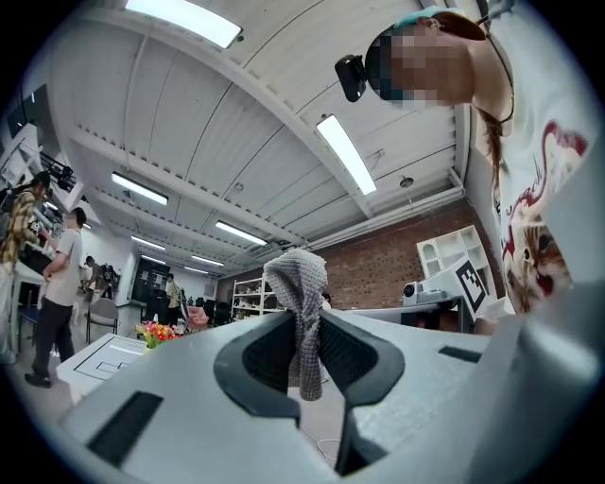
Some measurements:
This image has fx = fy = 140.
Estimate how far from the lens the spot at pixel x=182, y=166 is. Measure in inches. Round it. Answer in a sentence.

The spot at pixel x=182, y=166 has a depth from the camera of 69 in.

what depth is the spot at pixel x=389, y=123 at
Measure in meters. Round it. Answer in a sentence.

From where the picture was taken, the spot at pixel x=389, y=123 is about 1.31 m away.

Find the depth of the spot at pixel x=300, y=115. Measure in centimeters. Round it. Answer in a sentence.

The spot at pixel x=300, y=115 sits 132 cm from the camera.

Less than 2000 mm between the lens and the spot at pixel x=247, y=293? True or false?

false

